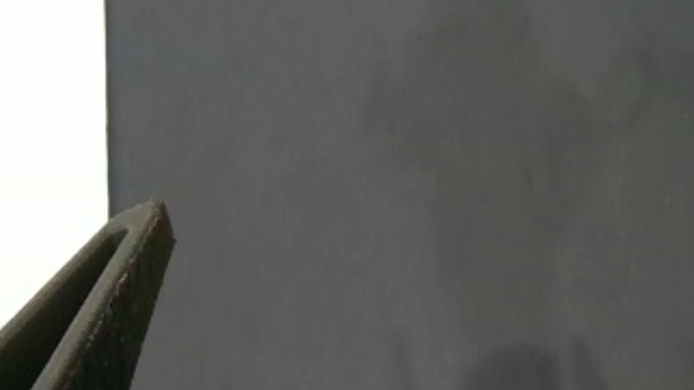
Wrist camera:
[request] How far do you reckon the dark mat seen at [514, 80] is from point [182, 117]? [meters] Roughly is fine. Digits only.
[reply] 0.23
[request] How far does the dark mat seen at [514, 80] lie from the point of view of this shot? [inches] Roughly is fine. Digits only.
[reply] 18
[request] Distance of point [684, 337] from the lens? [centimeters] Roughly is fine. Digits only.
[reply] 40
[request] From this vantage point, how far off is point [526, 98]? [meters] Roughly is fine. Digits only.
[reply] 0.45
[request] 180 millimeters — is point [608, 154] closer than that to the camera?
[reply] No
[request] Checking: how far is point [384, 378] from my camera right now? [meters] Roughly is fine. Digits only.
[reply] 0.44
